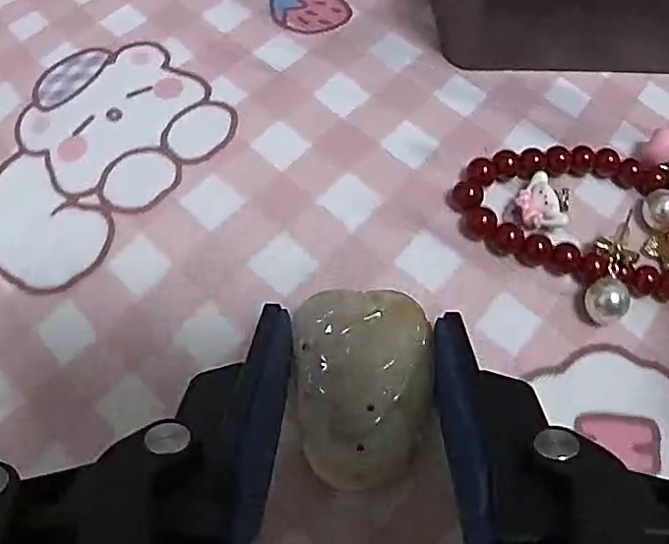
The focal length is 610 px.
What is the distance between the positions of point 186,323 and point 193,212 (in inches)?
1.12

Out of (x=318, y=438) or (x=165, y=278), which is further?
(x=165, y=278)

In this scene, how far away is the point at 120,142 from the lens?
0.501 ft

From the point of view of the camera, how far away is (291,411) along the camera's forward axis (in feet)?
0.411

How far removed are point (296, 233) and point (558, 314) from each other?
0.215 ft

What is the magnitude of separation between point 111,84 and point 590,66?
0.483ft

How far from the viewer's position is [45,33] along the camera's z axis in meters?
0.169

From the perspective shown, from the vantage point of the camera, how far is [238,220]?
0.475 feet

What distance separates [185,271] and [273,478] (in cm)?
5.2

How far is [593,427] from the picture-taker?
0.126 meters

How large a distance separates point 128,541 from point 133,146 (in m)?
0.115

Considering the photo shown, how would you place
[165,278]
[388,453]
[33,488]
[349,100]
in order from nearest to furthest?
1. [33,488]
2. [388,453]
3. [165,278]
4. [349,100]

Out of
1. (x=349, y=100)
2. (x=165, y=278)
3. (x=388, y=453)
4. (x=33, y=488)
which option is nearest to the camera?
(x=33, y=488)

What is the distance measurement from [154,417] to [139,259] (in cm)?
3.8

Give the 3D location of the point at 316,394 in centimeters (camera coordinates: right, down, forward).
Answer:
(-0.4, 2.4, 11.7)

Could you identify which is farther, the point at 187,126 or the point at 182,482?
the point at 187,126

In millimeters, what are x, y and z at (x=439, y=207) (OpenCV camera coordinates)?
(26, -16, 149)

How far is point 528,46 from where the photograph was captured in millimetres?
162

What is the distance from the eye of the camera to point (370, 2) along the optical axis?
18.0 centimetres

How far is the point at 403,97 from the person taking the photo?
0.163 meters

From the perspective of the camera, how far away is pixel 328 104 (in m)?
0.161

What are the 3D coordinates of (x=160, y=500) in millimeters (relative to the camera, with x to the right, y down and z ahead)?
(-22, 30, 73)

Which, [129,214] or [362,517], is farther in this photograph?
[129,214]
